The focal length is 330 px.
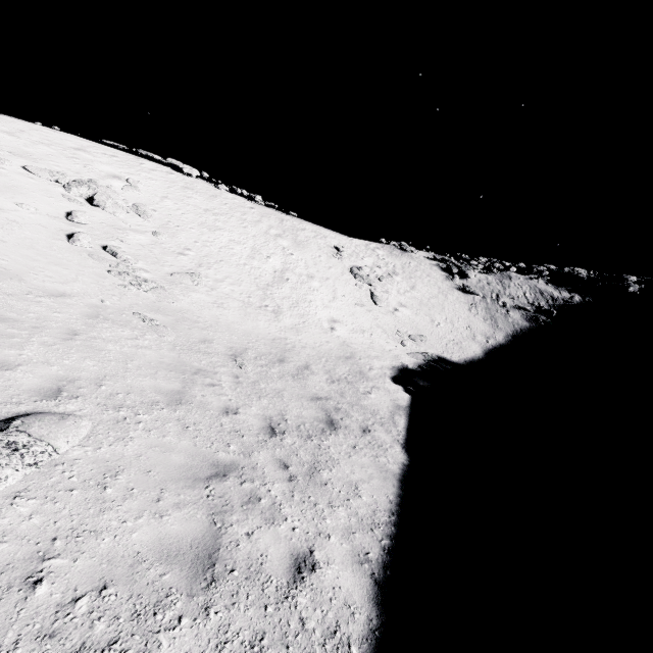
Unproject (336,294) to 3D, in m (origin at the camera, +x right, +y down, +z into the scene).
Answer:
(0.74, -2.46, 24.95)

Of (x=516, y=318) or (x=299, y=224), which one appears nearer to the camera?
(x=516, y=318)

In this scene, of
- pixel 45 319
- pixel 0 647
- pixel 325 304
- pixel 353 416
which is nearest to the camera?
pixel 0 647

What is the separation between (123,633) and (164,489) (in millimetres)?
1890

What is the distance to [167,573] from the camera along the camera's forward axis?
3.29 meters

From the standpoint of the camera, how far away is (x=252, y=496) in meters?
5.02

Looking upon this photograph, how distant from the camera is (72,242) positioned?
1268 centimetres

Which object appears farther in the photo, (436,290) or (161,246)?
(436,290)

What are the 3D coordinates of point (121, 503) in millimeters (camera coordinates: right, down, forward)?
(-2463, 2132, 3932)

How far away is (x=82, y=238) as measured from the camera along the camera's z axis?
13062 millimetres

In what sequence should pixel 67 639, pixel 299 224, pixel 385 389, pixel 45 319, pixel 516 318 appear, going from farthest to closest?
pixel 299 224, pixel 516 318, pixel 385 389, pixel 45 319, pixel 67 639

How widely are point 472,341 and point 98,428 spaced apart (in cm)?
2541

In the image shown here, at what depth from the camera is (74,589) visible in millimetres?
2844

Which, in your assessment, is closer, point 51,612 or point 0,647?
point 0,647

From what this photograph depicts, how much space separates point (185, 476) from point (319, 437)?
3.92m

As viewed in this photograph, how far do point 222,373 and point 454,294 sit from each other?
2821cm

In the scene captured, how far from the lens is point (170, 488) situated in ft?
14.8

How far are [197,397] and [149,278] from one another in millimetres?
8356

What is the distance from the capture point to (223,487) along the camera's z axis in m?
4.98

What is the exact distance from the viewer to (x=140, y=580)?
3.13 metres

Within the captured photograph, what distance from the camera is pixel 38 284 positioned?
9172mm

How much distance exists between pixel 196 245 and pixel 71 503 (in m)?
18.2

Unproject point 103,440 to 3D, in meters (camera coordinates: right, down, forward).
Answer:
(-3.37, 1.72, 4.94)
